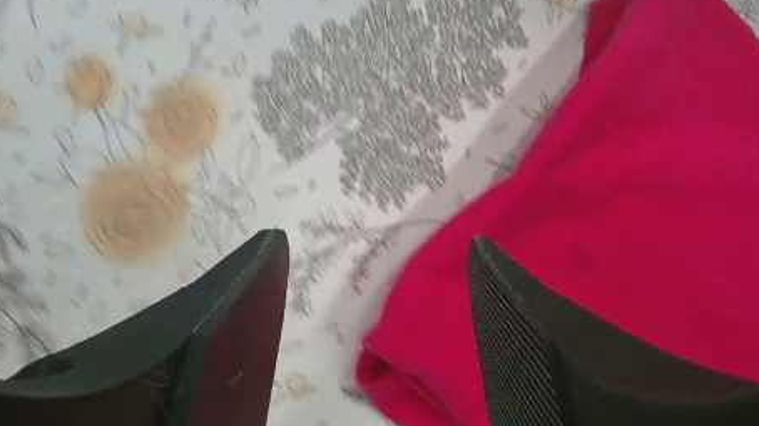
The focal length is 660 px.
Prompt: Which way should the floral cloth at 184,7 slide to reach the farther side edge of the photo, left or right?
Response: right

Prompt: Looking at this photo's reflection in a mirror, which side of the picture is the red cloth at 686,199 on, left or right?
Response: left

